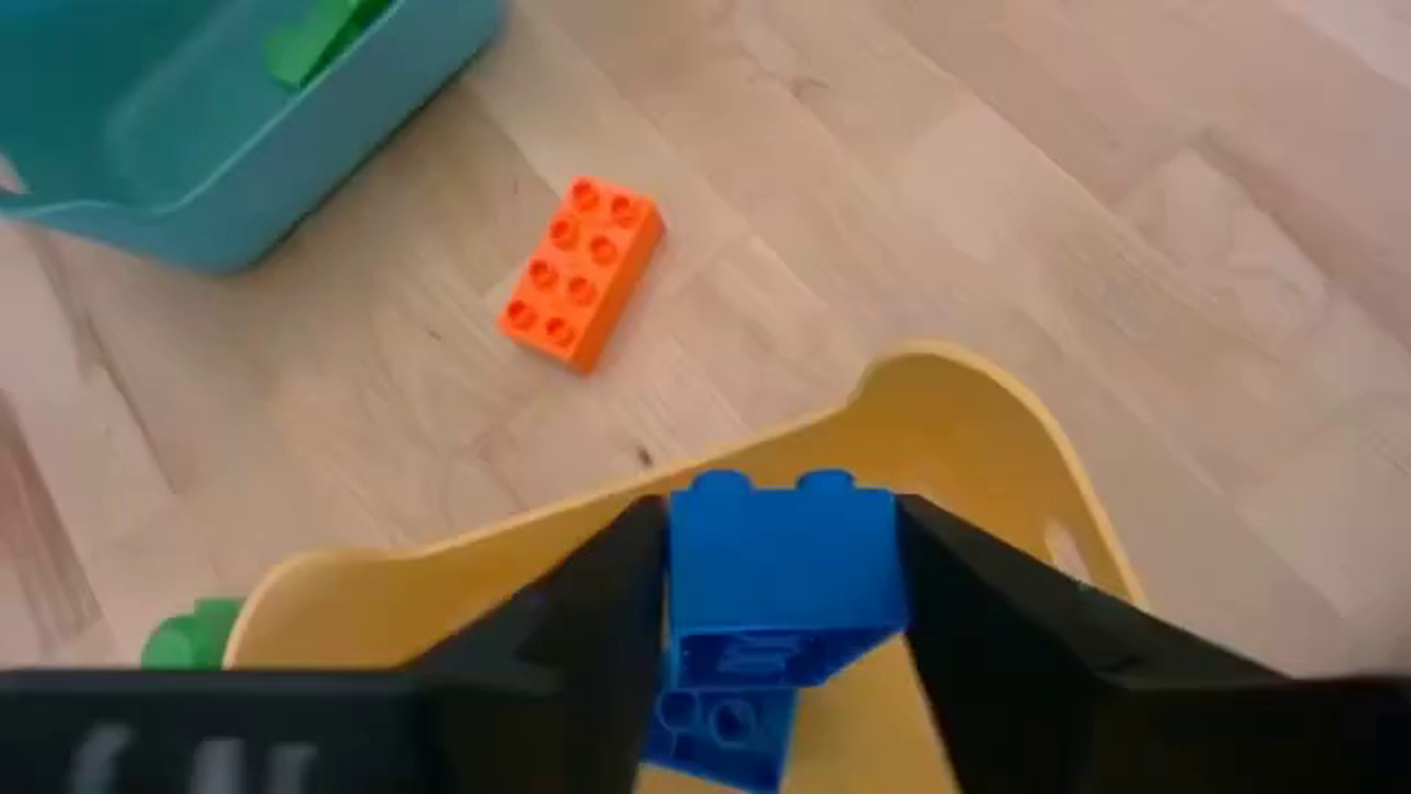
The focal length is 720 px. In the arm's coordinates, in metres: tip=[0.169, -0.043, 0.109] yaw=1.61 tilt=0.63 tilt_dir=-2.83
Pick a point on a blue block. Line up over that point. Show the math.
Blue block: pixel (785, 561)
Spot straight below the gripper: (779, 522)
Offset right in the image ≈ 0.002 m
Offset up in the image ≈ -0.006 m
Image right, in the arm's axes = (cos(yaw), sin(yaw)) = (cos(1.61), sin(1.61)) = (-0.039, 0.999)
Image up, in the arm's axes = (-sin(yaw), cos(yaw)) = (-0.999, -0.039)
Move = offset right · image right + offset up · image up = 0.002 · (-0.039, 0.999) + (-0.006) · (-0.999, -0.039) = (0.006, 0.002) m
Goal = tip + move = (0.169, -0.043) + (0.006, 0.002) = (0.175, -0.041) m
Distance to move = √(0.006² + 0.002²) = 0.006 m
Lined up before the move (within 0.02 m)? 0.006 < 0.02, so yes
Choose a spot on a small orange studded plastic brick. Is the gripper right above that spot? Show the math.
Small orange studded plastic brick: pixel (589, 256)
Spot straight below the gripper: (779, 522)
Offset right in the image ≈ -0.072 m
Offset up in the image ≈ 0.098 m
Image right, in the arm's axes = (cos(yaw), sin(yaw)) = (cos(1.61), sin(1.61)) = (-0.039, 0.999)
Image up, in the arm's axes = (-sin(yaw), cos(yaw)) = (-0.999, -0.039)
Move = offset right · image right + offset up · image up = -0.072 · (-0.039, 0.999) + 0.098 · (-0.999, -0.039) = (-0.095, -0.076) m
Goal = tip + move = (0.169, -0.043) + (-0.095, -0.076) = (0.074, -0.119) m
Distance to move = √((-0.095)² + (-0.076)²) = 0.122 m
Lined up (within 0.02 m)? 0.122 ≥ 0.02, so no
